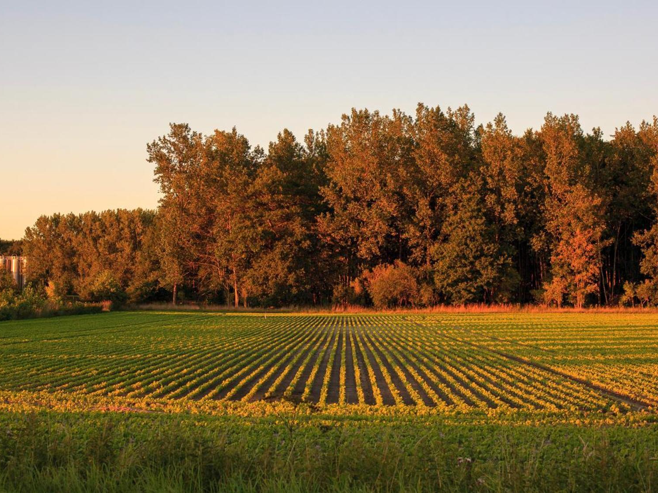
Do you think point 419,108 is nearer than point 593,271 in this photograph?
No

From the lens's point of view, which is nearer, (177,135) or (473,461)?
(473,461)

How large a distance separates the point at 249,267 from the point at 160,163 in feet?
61.4

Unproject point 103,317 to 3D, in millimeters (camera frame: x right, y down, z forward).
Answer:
(-20238, 6371, 51710)

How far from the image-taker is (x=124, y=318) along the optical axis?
4980 centimetres

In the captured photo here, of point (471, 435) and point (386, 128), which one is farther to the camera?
point (386, 128)

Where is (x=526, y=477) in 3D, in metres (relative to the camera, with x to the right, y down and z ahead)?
(1.77, 2.08, 5.43)

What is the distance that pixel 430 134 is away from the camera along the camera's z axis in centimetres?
6377

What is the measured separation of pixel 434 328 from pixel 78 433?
30.7 m

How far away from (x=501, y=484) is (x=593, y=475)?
85cm

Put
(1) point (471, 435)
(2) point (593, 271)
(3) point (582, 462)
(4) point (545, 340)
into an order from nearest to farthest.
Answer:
(3) point (582, 462)
(1) point (471, 435)
(4) point (545, 340)
(2) point (593, 271)

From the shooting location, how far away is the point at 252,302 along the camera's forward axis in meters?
67.0

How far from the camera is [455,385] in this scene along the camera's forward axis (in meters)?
16.1

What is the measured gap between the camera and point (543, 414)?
1172 cm

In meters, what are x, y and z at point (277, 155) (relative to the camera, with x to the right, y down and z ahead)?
(-6.48, -11.27, 72.80)

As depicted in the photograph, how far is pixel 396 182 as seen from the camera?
62.0m

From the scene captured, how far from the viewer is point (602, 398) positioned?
14236mm

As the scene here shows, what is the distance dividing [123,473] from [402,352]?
1974cm

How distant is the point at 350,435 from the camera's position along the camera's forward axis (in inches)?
341

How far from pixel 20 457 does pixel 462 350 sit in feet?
68.0

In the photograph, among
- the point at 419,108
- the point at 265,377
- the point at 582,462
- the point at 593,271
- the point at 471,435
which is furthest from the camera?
the point at 419,108

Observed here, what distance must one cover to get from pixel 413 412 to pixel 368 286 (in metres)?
50.7

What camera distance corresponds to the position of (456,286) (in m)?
59.1
